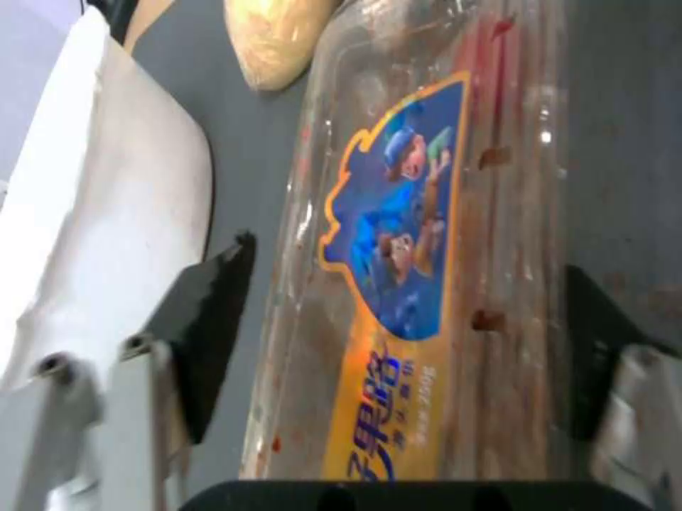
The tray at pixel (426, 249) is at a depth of 10 centimeters.
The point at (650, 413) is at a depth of 7 centimeters.
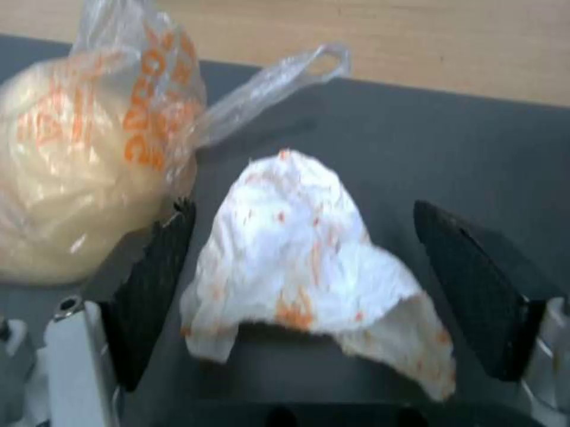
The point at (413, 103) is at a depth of 19 centimeters.
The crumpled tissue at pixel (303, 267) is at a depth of 9 centimeters.
